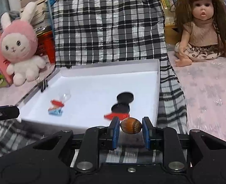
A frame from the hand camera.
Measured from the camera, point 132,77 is 14.6 inches away.
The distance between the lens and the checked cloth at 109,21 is 18.3 inches.
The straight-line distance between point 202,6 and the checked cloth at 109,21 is 11.3 inches.
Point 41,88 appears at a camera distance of 15.2 inches.
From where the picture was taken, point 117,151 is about 8.2 inches away.
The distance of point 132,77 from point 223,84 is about 8.3 inches.
